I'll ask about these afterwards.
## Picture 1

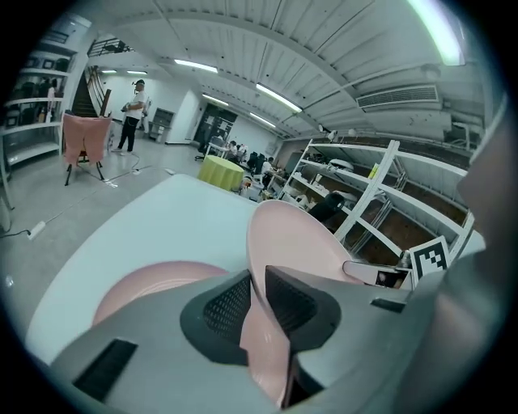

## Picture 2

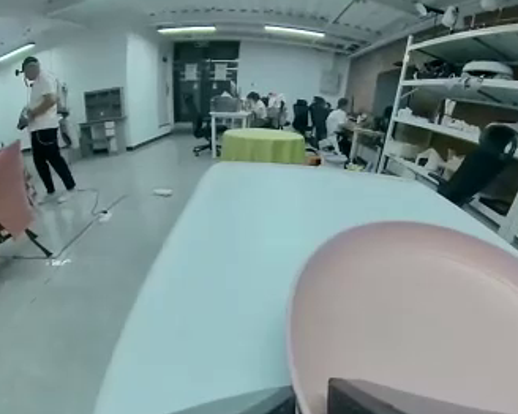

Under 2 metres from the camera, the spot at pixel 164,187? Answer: nope
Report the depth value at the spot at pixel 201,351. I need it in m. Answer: 0.16
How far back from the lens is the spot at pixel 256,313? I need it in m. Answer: 0.20
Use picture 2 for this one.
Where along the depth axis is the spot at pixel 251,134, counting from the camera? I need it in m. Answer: 1.79
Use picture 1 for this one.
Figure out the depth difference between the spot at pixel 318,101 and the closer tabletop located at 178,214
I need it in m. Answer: 1.83
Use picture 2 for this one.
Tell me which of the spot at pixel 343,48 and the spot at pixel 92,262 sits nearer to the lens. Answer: spot at pixel 92,262
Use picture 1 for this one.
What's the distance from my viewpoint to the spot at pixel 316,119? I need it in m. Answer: 3.10
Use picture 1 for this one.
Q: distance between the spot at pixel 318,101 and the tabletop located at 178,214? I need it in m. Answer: 3.48
